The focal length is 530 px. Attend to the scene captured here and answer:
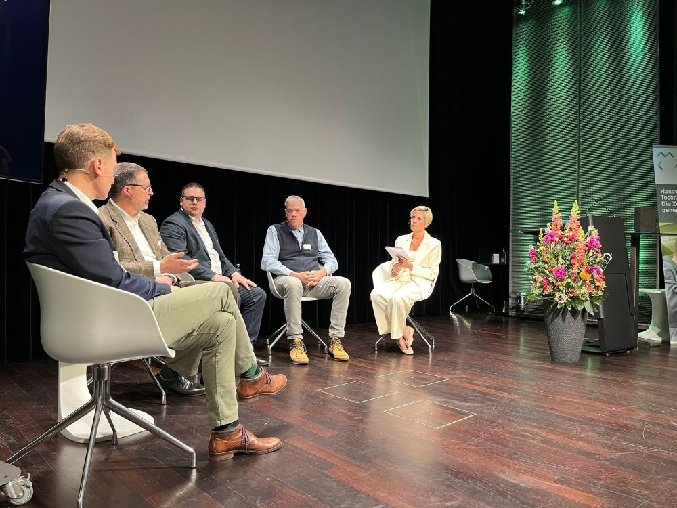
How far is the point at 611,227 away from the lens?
449cm

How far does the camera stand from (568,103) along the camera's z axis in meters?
7.05

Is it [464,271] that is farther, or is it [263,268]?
[464,271]

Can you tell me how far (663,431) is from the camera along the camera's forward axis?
8.20 ft

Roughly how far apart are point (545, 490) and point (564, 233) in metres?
2.50

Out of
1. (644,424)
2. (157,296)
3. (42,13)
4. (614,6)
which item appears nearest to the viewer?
(157,296)

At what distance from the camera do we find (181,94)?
176 inches

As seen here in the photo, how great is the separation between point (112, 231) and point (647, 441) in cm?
281

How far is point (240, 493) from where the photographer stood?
1.84 m

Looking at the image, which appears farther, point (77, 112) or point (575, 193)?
point (575, 193)

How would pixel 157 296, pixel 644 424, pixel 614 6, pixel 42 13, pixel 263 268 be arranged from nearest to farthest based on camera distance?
pixel 157 296 → pixel 644 424 → pixel 42 13 → pixel 263 268 → pixel 614 6

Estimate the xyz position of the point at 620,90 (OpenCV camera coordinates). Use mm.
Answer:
(3474, -2014, 6555)

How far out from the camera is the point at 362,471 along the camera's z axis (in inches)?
80.0

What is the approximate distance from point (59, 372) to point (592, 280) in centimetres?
354

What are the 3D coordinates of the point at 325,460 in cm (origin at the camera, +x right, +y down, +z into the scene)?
(-5, 83, 214)

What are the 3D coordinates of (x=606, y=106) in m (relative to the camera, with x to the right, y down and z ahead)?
(3.36, -1.86, 6.68)

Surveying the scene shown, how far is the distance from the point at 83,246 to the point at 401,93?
5.37 m

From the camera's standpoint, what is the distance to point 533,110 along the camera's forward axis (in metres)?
7.43

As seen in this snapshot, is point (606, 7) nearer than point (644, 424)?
No

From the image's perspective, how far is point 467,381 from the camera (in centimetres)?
347

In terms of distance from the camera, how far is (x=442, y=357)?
4277 millimetres

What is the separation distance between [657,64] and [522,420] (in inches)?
216

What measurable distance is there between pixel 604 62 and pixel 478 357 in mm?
4626
